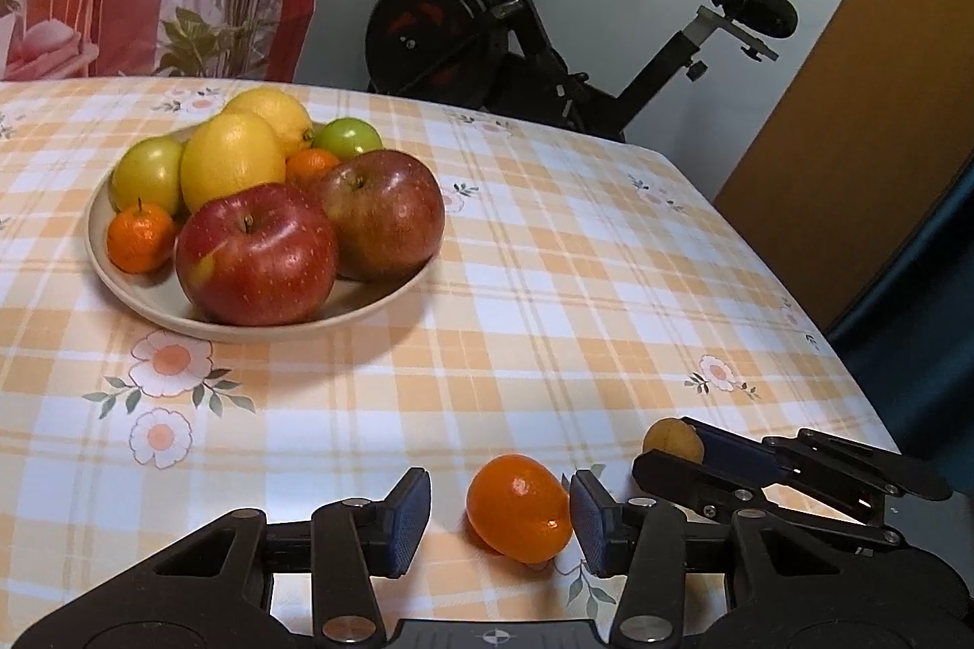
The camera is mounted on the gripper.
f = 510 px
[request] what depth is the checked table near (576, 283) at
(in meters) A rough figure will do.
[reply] 0.32 m
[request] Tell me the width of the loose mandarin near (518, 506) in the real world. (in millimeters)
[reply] 39 mm
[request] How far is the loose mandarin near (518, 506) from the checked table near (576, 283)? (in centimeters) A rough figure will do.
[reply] 19 cm
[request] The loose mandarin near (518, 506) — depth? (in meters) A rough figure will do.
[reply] 0.15 m
